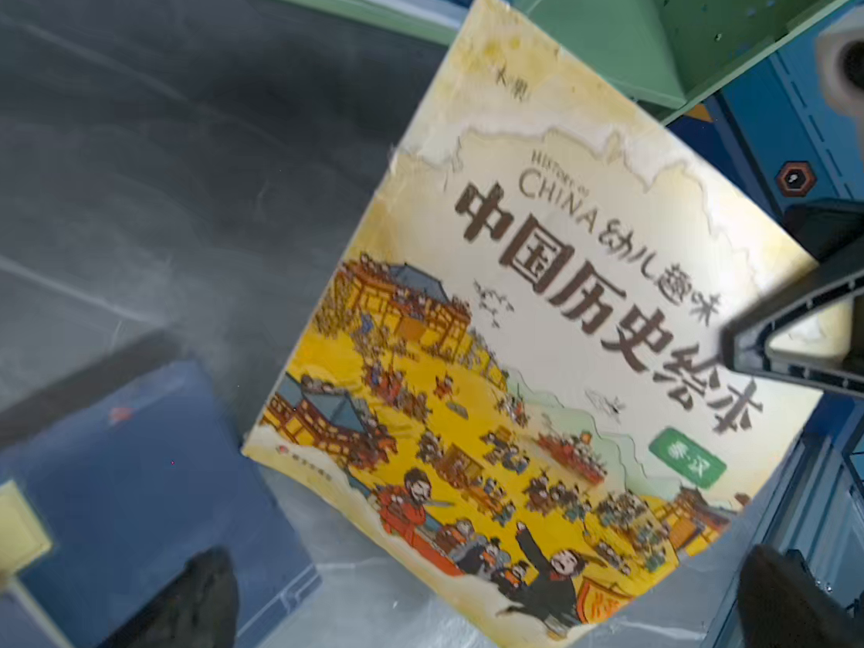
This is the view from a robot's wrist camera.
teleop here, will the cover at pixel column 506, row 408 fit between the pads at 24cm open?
Yes.
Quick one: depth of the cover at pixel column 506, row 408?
About 21.0cm.
